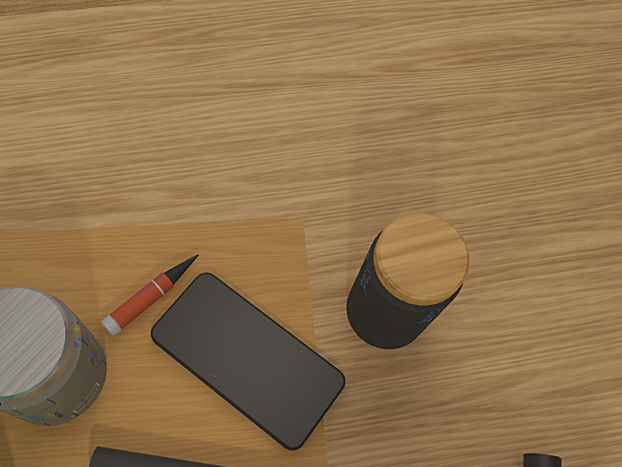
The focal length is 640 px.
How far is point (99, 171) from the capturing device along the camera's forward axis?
56.5 centimetres

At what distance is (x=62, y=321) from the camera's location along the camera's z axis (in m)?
0.401

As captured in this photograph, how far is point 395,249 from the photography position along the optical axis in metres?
0.416

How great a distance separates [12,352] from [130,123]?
0.867 ft

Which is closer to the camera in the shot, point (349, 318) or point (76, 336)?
point (76, 336)

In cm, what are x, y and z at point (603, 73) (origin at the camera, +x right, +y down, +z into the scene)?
(29.9, -16.3, 65.9)

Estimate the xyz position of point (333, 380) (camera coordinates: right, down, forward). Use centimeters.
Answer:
(1.8, 11.5, 50.1)

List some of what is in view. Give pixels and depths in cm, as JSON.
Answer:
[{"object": "marker", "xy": [145, 298], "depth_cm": 50.7}, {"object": "phone", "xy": [248, 360], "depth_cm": 50.2}, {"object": "jar", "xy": [28, 356], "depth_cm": 39.1}]

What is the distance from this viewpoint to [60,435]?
475 mm

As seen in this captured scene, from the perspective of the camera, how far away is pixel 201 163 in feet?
1.894

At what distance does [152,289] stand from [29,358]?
13.2cm

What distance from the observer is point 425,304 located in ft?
1.361

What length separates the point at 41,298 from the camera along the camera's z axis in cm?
40.6

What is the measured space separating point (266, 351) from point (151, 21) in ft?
1.165

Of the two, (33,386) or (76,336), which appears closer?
(33,386)

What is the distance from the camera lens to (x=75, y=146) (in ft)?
1.880

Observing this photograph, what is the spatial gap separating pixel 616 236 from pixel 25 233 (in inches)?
20.52
